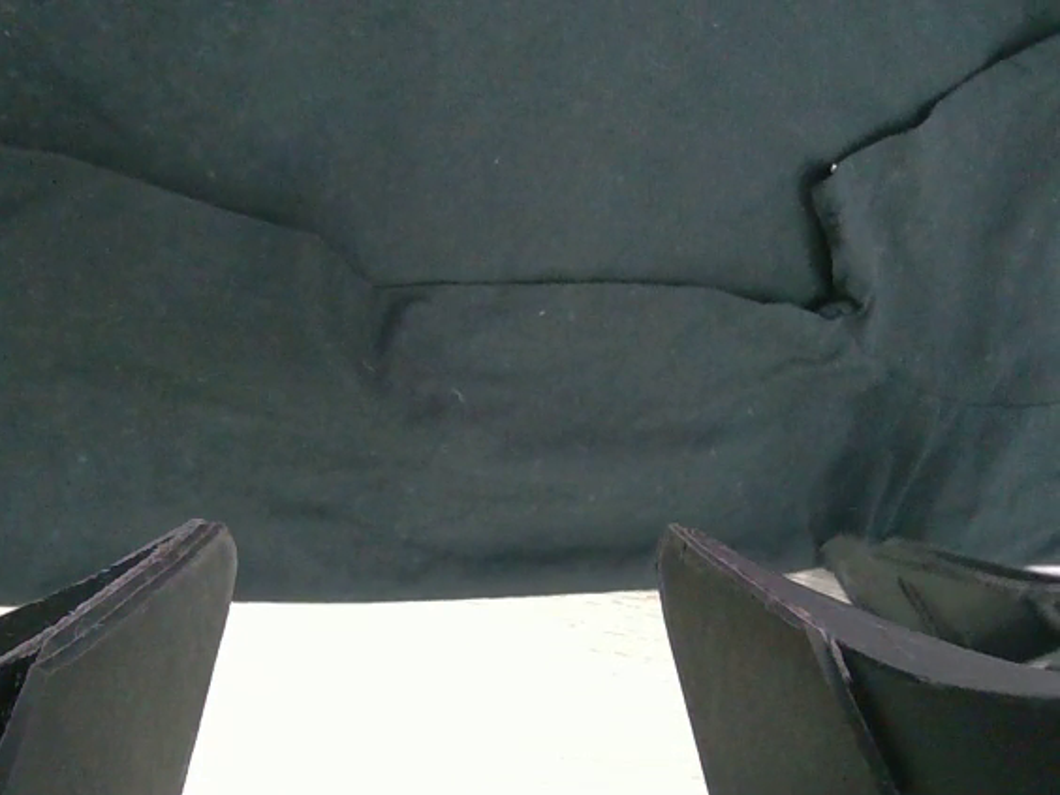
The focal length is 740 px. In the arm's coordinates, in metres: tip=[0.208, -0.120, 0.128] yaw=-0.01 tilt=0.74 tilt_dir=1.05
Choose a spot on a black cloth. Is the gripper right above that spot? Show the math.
Black cloth: at (448, 299)
Where the gripper would land: (307, 432)
Error right in the picture ≈ 0.051 m
Error up in the picture ≈ 0.044 m
Picture right, in the arm's axes = (cos(yaw), sin(yaw)) = (cos(-0.01), sin(-0.01)) = (1.000, -0.010)
Picture up, in the arm's axes = (-sin(yaw), cos(yaw)) = (0.010, 1.000)
Move = error right * picture right + error up * picture up = 0.051 * (1.000, -0.010) + 0.044 * (0.010, 1.000) = (0.051, 0.043) m
Goal = tip + move = (0.208, -0.120) + (0.051, 0.043) = (0.259, -0.077) m
Length of the move = sqrt(0.051^2 + 0.043^2) = 0.067 m
Lined up (within 0.02 m)? 0.067 >= 0.02, so no
